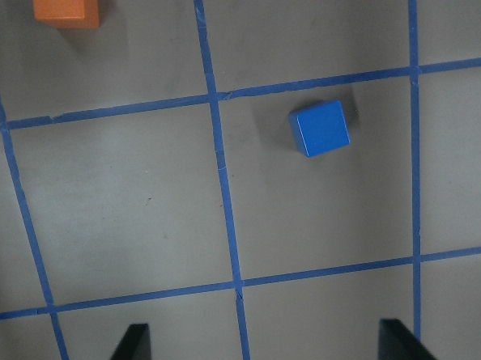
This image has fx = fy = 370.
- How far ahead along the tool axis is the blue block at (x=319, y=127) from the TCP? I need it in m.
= 0.251
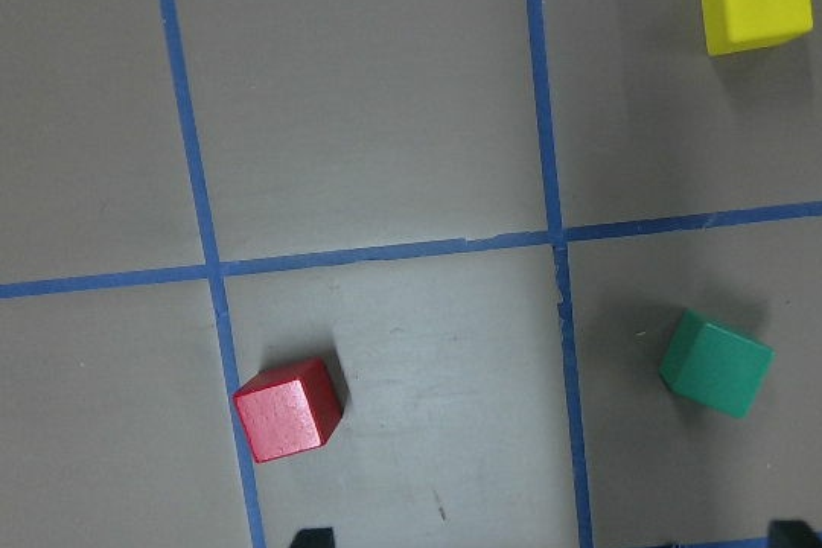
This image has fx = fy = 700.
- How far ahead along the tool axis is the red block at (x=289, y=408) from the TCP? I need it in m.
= 0.294
